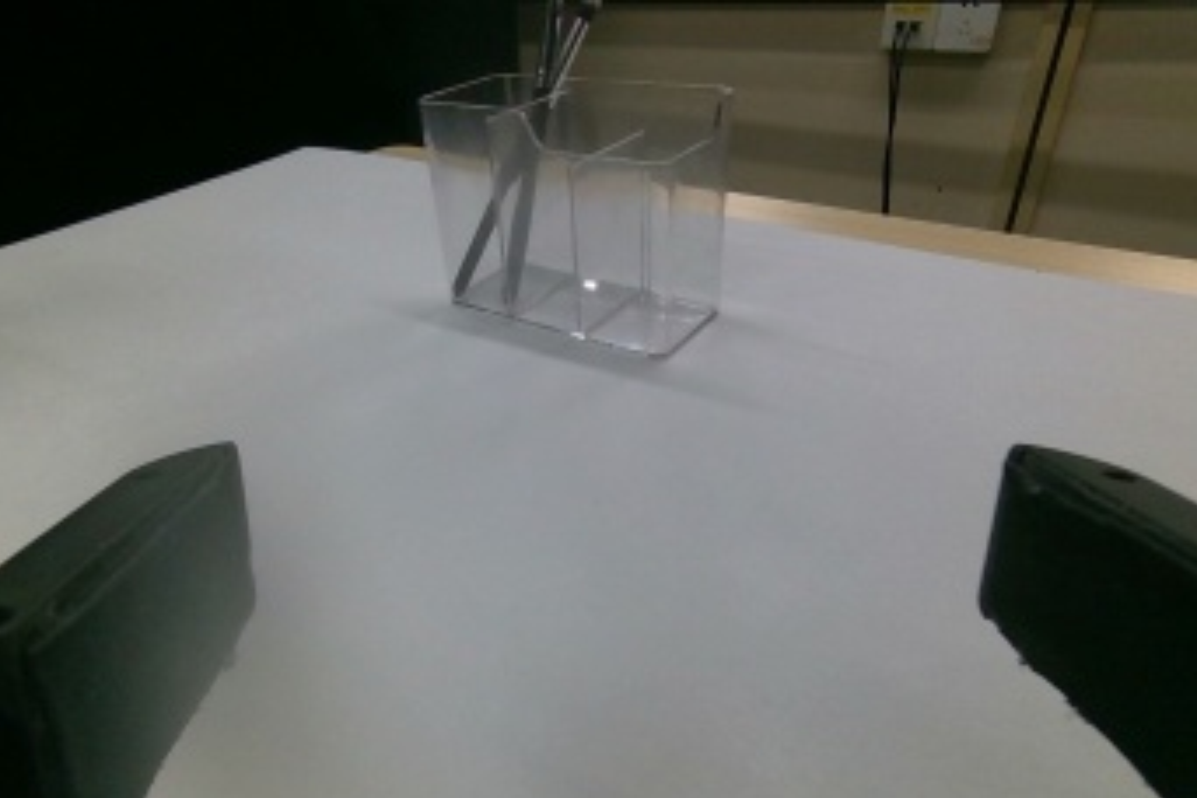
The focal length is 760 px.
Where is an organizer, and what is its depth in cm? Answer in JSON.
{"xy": [579, 173], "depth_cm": 30.2}
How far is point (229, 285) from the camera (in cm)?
43.5
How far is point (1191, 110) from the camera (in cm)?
111.9
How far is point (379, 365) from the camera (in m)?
0.34
